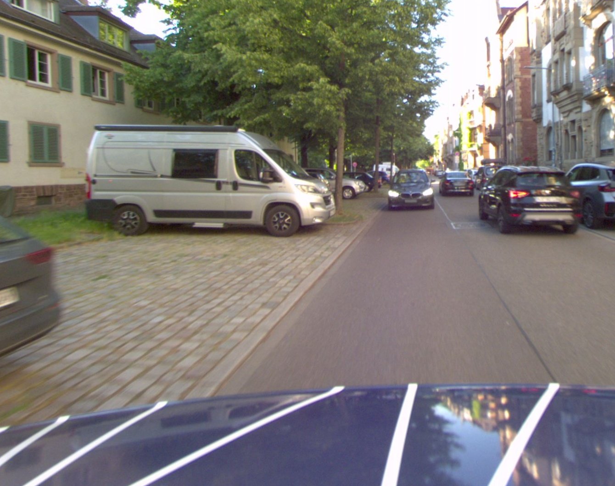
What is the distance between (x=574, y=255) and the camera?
695 centimetres

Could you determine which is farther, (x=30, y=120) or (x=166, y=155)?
(x=30, y=120)

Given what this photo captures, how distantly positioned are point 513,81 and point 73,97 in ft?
94.9

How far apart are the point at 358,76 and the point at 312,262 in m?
5.69

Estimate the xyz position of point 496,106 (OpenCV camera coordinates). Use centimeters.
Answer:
(1729, -1231, 3418)

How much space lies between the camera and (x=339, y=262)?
7.90 m

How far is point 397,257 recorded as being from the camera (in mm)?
7872

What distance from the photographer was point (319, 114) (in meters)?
10.7

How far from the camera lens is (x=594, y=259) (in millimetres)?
6781

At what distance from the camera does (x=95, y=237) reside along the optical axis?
36.2ft

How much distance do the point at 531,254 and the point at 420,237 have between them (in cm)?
293

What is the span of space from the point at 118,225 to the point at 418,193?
9.35m

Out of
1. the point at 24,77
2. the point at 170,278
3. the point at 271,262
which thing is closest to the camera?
the point at 170,278

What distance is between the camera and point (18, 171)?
16871 millimetres

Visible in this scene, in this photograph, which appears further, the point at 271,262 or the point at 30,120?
the point at 30,120

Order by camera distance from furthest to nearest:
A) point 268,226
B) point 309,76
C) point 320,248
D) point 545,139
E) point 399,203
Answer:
1. point 545,139
2. point 399,203
3. point 309,76
4. point 268,226
5. point 320,248

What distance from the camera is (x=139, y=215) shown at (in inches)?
416

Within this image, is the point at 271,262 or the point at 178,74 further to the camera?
the point at 178,74

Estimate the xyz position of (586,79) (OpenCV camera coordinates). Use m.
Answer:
(12.97, -7.47, 16.20)

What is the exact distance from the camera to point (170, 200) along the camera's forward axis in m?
10.3

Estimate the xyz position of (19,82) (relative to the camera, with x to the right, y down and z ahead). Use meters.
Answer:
(-9.37, -5.58, 16.45)

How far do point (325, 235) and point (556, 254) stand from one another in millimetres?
5535

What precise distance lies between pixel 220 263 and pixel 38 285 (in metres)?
4.38
